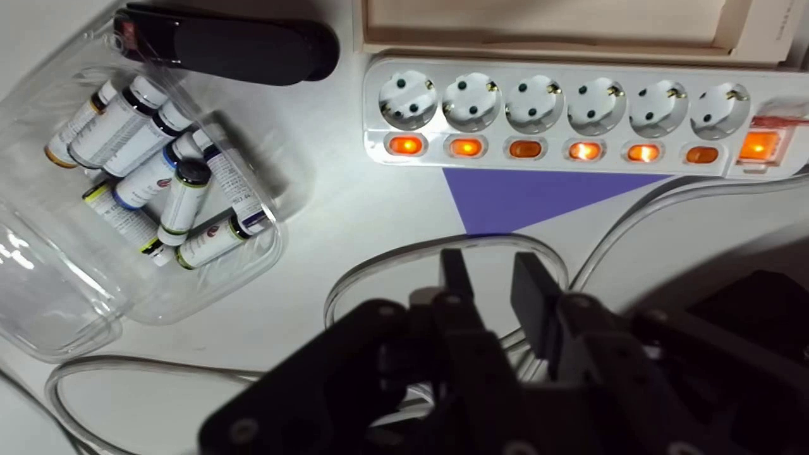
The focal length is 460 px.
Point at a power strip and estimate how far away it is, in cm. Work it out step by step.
Location: (484, 114)
Edge pixels: (584, 171), (588, 65)
Apparent size = √((588 - 584)² + (171 - 65)²) = 106 px
Actual size ≈ 7.3 cm
Depth = focal length · actual size / apparent size = 460 · 7.3 / 106 = 31.7 cm
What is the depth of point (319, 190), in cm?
37.8
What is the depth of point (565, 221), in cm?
39.2
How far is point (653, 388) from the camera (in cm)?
8.7
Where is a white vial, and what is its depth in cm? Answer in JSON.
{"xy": [93, 108], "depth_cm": 32.2}
